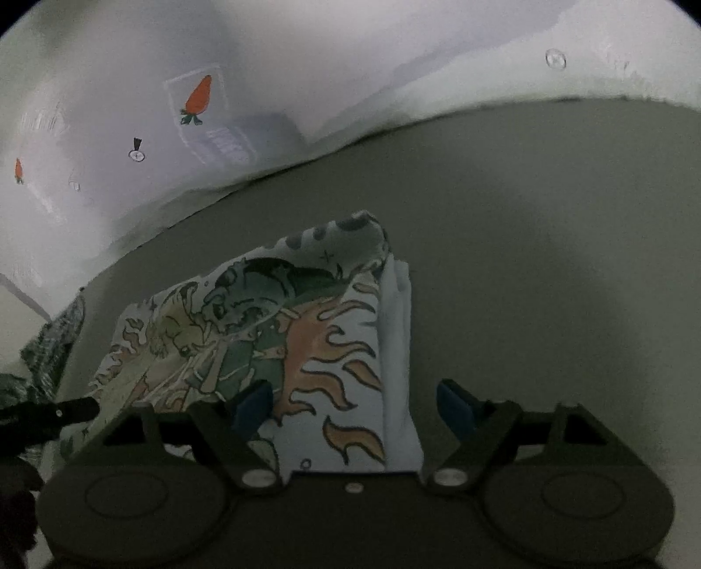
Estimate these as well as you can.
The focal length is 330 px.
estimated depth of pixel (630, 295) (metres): 0.121
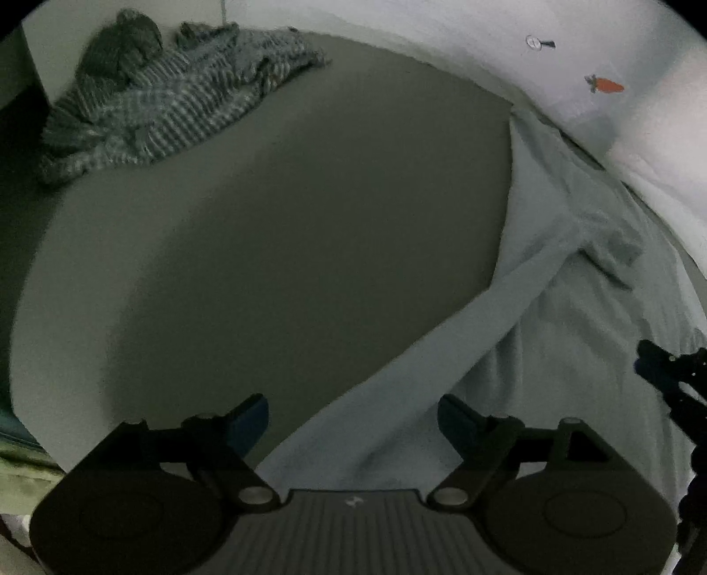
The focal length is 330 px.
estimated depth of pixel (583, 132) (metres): 0.430
